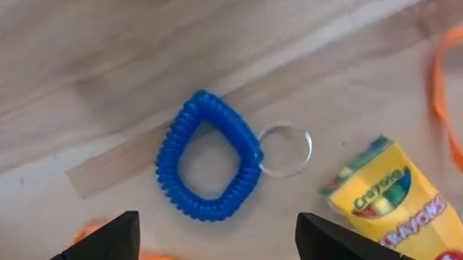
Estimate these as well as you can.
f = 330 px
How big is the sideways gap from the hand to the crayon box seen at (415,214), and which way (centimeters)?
8.7cm right

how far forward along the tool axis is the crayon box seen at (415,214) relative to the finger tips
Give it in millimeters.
29mm

